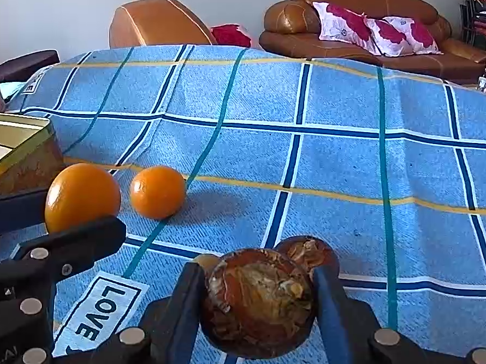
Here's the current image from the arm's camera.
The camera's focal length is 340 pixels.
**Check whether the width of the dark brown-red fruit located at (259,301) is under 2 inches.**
yes

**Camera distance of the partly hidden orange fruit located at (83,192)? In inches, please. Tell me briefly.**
About 5.3 inches from the camera.

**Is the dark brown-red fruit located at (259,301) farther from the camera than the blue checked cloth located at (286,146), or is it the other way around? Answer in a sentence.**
The blue checked cloth is the farther one.

